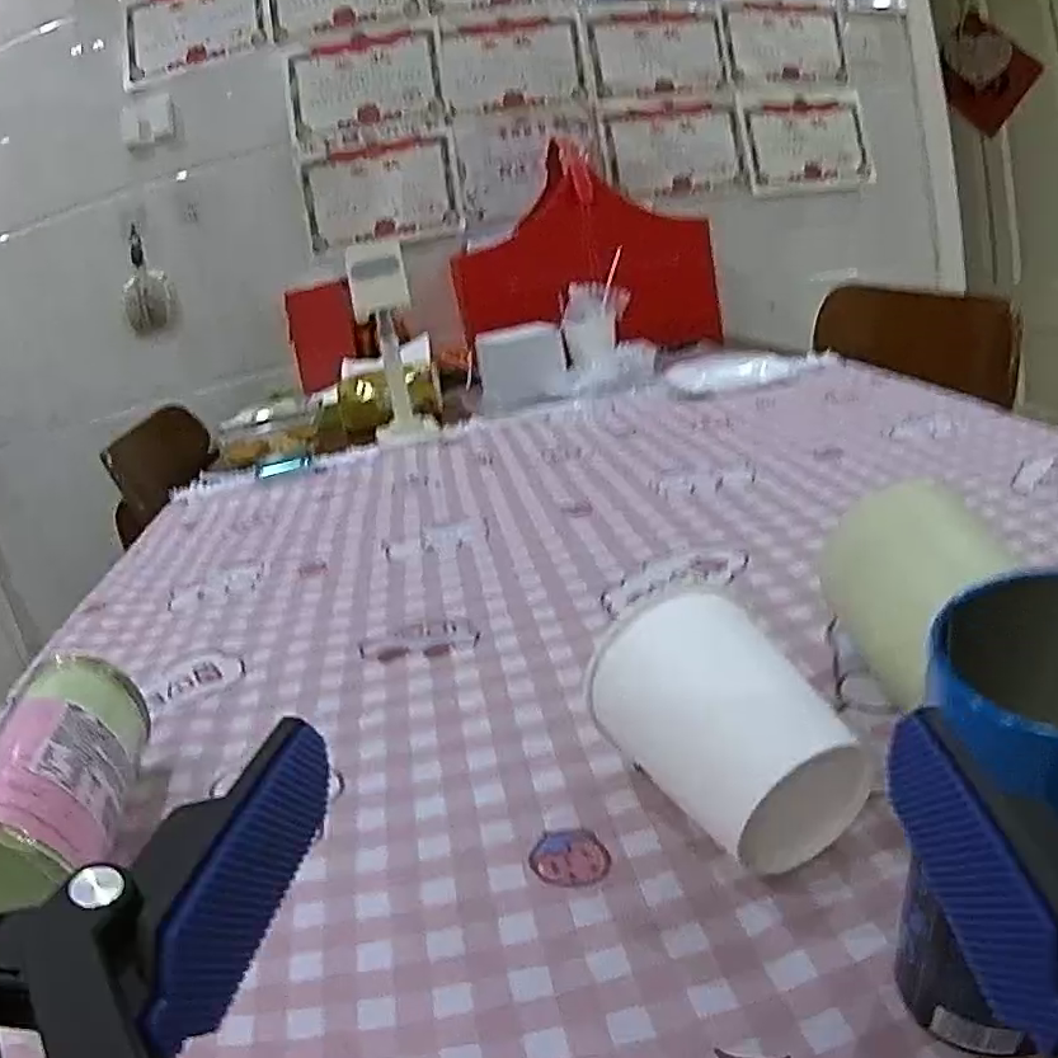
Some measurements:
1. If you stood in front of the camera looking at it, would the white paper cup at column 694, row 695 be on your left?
Yes
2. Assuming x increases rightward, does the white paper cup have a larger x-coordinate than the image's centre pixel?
Yes
